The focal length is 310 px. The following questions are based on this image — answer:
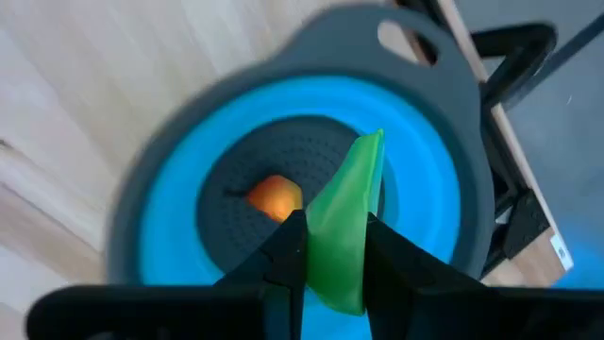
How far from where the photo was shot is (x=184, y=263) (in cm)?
18.2

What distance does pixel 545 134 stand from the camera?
48.62 inches

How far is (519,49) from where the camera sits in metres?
0.272

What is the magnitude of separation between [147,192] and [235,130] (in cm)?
5.9

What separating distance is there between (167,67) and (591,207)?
1851 millimetres

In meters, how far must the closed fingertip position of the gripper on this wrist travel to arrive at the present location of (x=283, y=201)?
0.098

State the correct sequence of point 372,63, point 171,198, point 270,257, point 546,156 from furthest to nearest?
point 546,156, point 171,198, point 372,63, point 270,257

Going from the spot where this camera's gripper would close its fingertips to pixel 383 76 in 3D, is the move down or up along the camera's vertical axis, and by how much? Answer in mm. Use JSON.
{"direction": "up", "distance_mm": 62}

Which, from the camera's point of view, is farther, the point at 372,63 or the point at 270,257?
the point at 372,63

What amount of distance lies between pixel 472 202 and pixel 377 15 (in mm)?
114

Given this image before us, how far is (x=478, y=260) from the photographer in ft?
0.588

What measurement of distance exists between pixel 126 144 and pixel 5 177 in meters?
0.112

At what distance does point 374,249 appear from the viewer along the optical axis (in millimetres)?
79

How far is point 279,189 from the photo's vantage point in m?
0.206

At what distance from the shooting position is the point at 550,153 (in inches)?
49.71

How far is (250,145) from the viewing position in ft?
0.651

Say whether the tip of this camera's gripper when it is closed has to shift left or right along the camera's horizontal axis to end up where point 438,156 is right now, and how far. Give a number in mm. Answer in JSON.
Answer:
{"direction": "right", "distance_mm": 68}

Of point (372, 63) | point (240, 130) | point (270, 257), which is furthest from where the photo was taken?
point (240, 130)

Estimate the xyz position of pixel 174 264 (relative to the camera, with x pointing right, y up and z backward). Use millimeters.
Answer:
(-73, -53, -173)

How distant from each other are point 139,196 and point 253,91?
0.220 ft

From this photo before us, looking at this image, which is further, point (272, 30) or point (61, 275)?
point (61, 275)

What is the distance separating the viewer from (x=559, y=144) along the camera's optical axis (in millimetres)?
1261

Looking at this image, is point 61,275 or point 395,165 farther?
point 61,275

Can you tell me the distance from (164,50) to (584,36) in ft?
5.045

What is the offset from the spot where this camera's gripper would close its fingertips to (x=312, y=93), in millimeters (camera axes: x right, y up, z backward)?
(-5, 60, -55)

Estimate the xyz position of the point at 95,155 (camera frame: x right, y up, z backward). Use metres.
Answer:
(-0.158, 0.012, -0.232)

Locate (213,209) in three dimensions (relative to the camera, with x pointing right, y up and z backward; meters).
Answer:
(-0.059, -0.025, -0.202)
